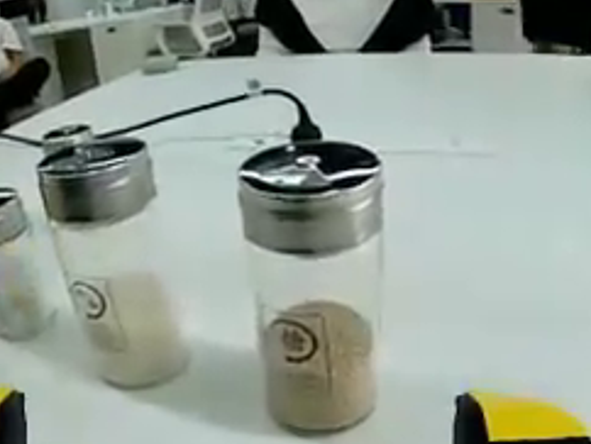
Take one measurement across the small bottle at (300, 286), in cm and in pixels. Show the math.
Actual size ≈ 4.7 cm
Endpoints: (255, 286), (379, 286)
Size in pixels = 379 − 255 = 124 px
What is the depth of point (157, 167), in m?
0.562
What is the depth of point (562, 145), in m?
0.479
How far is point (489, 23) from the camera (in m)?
2.402
